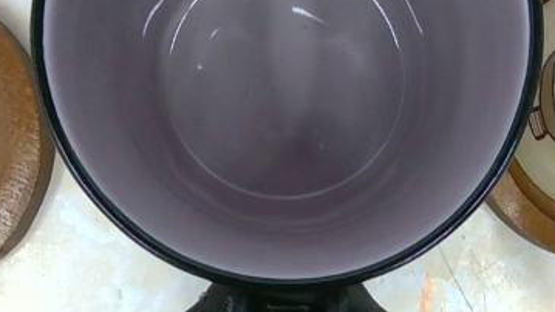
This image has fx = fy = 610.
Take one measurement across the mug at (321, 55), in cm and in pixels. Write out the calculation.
Actual size ≈ 8.5 cm
Endpoints: (34, 55), (540, 55)
Apparent size = 540 - 34 = 506 px
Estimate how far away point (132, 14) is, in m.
0.126
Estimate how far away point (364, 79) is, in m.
0.146
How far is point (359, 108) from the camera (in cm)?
14.7
